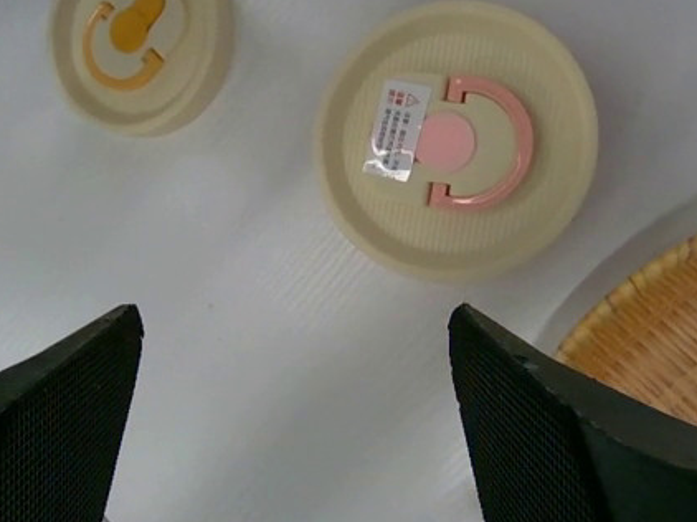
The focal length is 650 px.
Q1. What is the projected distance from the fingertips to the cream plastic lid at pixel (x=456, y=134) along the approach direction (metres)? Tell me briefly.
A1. Still 0.115 m.

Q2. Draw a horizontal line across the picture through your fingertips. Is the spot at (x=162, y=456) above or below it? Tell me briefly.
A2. The spot at (x=162, y=456) appears below the fingertips in the picture.

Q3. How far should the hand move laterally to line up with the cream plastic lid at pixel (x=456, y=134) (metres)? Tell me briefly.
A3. 0.064 m to the right, roughly.

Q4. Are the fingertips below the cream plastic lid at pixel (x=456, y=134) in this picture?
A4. Yes.

